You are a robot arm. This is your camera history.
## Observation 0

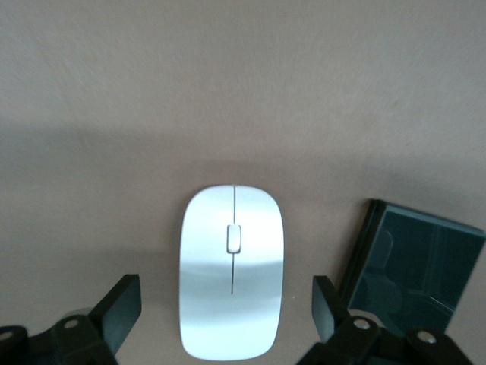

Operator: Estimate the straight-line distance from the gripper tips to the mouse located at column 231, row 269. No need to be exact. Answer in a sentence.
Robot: From the fingertips, the distance to the mouse located at column 231, row 269 comes to 2cm.
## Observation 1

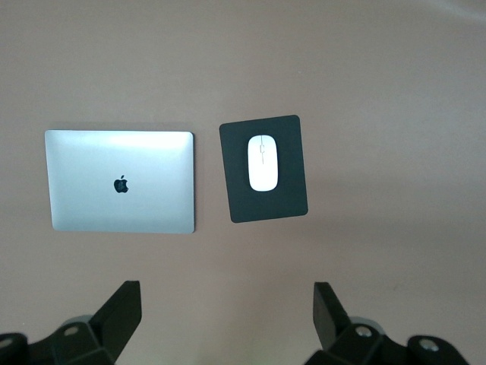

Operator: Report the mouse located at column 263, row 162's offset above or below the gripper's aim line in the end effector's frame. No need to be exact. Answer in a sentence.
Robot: According to the wrist camera, the mouse located at column 263, row 162 sits relative to the claw's center line at 7cm up.
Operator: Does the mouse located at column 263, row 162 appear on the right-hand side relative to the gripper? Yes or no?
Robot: yes
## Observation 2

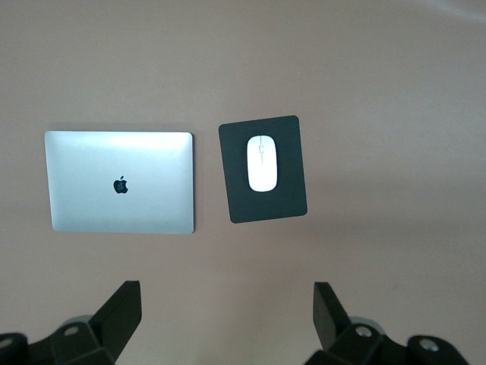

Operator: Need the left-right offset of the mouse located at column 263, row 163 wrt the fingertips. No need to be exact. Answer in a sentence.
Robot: To be in line with the mouse located at column 263, row 163, the fingertips should slide 4cm right.
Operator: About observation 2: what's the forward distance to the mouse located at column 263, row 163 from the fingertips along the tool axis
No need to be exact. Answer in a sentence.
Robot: The remaining forward travel before the fingers are even with the mouse located at column 263, row 163 is 43cm.
